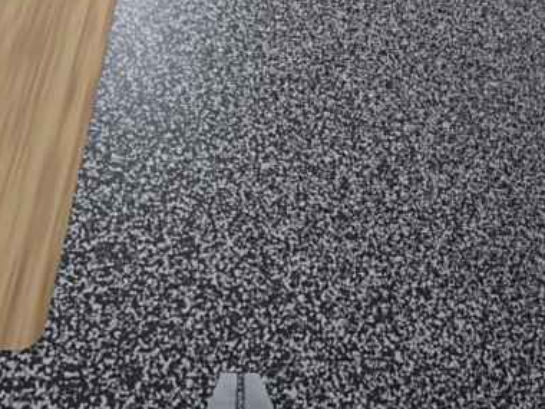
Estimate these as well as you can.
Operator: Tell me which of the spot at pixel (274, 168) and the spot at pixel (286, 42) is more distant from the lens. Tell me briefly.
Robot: the spot at pixel (286, 42)
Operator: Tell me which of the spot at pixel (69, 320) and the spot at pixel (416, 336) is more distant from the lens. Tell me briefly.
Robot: the spot at pixel (416, 336)
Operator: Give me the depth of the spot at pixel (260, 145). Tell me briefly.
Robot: It's 22.4 cm away.
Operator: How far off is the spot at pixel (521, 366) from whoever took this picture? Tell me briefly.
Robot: Estimated at 21.3 cm.
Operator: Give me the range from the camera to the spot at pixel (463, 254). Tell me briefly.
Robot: That's 23.7 cm.
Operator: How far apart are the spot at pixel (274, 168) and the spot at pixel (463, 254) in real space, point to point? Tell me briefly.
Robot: Somewhere around 12.5 cm.
